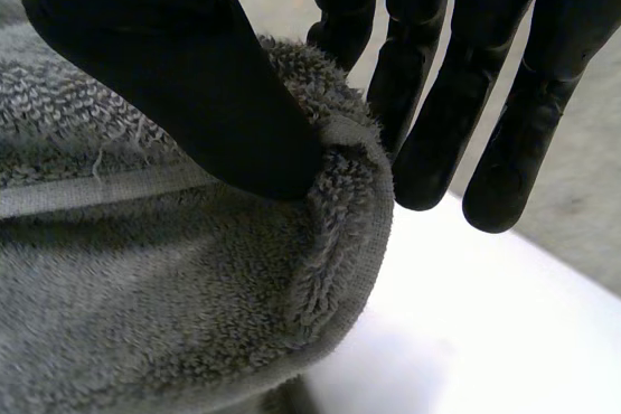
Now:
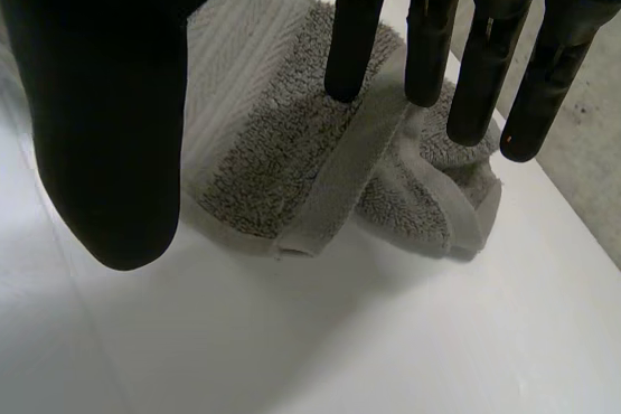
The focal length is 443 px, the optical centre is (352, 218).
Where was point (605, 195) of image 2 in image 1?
out of view
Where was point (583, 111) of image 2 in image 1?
[575, 201]
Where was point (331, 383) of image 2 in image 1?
out of view
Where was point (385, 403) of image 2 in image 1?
out of view
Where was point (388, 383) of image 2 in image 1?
out of view
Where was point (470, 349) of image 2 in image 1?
out of view
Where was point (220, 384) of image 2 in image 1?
out of view
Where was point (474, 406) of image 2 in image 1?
out of view
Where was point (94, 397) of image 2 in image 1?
out of view
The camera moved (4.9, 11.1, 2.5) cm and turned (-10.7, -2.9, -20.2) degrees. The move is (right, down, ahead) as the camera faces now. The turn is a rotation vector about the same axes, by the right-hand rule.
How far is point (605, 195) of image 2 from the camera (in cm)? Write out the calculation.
Match in image 1: out of view, so can't triangulate
Depth ≈ 52.3 cm
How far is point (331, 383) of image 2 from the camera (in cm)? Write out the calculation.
Match in image 1: out of view, so can't triangulate
Depth ≈ 25.5 cm
